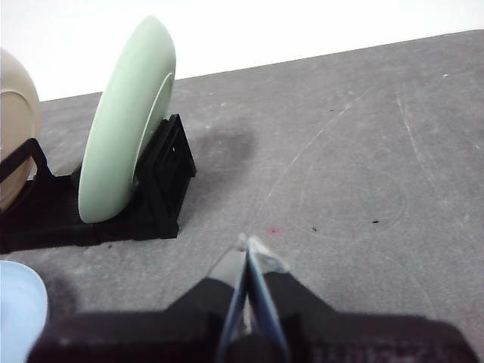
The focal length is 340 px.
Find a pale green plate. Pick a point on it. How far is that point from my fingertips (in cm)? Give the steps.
Where the fingertips would meet: pixel (247, 246), depth ≈ 13.4 cm
Pale green plate: pixel (134, 98), depth ≈ 24.6 cm
Ahead = object depth - fingertip depth = 24.6 - 13.4 = 11.2 cm
Right of the fingertips ≈ -8.1 cm
Down from the fingertips ≈ -8.5 cm
Straight-line distance = √(ahead² + right² + down²) = √(11.2² + (-8.1)² + (-8.5)²) = 16.2 cm
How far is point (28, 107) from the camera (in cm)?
37.6
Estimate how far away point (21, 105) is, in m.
0.363
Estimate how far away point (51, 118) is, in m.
0.684
